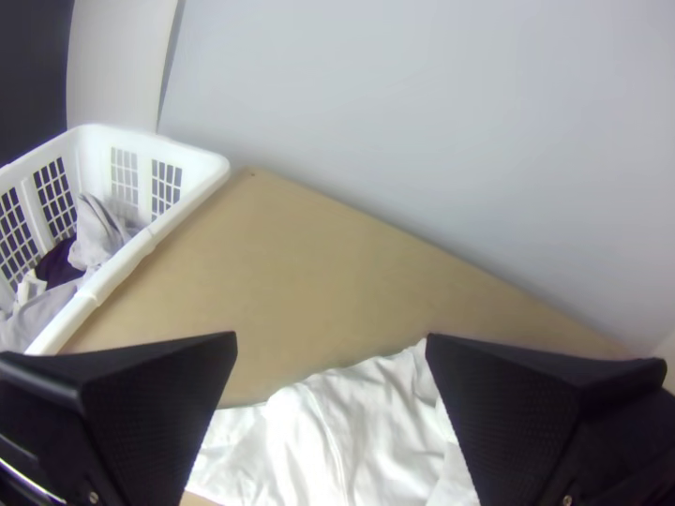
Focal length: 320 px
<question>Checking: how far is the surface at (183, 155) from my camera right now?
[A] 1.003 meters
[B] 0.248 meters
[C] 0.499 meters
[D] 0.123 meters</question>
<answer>C</answer>
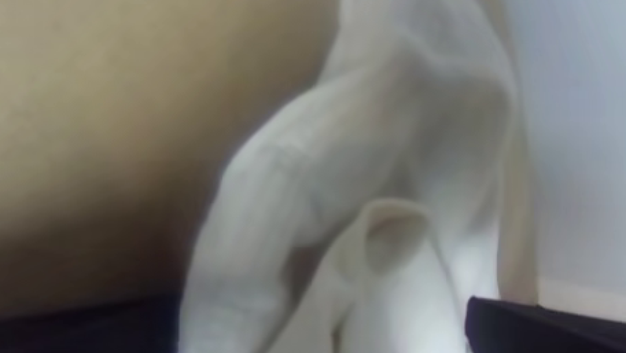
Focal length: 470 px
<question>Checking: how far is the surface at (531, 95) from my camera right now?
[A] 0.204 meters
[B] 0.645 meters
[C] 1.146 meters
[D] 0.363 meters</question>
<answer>B</answer>
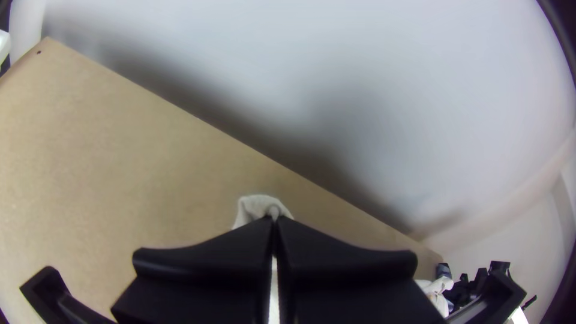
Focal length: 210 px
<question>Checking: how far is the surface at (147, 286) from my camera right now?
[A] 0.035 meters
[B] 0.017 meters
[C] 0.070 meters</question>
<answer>A</answer>
